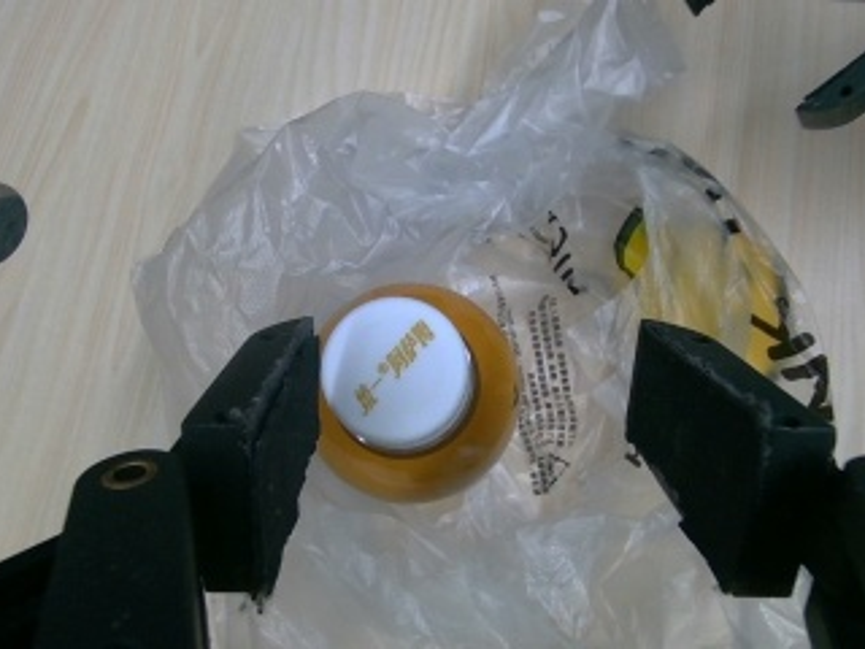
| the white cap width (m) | 0.031 |
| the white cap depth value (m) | 0.115 |
